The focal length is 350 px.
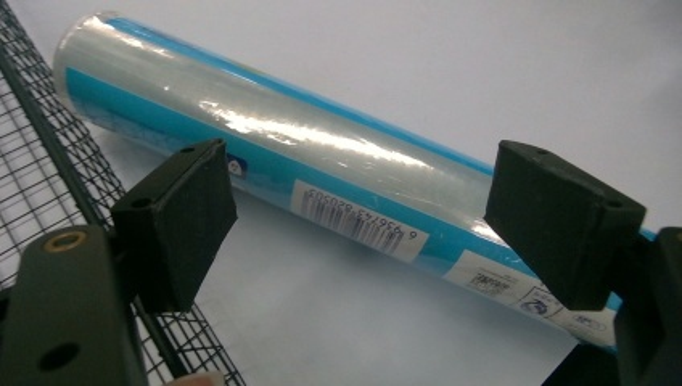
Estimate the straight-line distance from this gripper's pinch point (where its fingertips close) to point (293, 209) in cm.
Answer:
6.4

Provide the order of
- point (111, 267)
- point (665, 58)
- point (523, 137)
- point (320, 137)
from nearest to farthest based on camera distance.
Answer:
point (111, 267) → point (320, 137) → point (523, 137) → point (665, 58)

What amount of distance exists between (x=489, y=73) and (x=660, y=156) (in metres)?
0.127

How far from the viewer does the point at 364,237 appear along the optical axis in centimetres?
16.0

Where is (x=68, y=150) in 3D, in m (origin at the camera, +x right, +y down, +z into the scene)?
(-0.151, -0.024, 0.191)

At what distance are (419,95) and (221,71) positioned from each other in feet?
0.428

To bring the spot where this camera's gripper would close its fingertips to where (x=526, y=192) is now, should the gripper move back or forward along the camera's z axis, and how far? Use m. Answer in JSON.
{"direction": "back", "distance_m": 0.020}

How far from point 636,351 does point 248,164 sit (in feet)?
0.452

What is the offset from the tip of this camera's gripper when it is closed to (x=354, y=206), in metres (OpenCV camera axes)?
(0.001, 0.010, 0.042)

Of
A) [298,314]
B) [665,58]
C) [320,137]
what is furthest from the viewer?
[665,58]

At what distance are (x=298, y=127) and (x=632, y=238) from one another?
118mm

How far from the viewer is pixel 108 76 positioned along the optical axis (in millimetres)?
156

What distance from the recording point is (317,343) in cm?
17.0

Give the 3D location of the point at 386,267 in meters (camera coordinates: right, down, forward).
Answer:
(0.024, 0.040, 0.188)

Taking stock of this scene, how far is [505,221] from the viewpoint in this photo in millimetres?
97

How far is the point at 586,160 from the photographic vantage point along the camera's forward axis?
0.227m

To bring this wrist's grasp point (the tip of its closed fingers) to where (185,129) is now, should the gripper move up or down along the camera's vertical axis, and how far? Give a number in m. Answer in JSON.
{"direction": "up", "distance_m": 0.024}

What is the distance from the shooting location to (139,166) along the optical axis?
0.193m

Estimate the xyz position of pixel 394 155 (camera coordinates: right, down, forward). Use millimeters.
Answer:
(23, -16, 149)

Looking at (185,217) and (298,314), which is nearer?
(185,217)

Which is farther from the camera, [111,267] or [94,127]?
[94,127]

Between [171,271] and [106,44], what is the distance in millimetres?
139

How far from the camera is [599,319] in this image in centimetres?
14.1

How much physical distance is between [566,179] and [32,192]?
236 mm

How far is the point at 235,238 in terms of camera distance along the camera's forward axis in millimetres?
184

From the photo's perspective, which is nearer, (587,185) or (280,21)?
(587,185)

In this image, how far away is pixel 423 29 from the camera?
0.258 meters
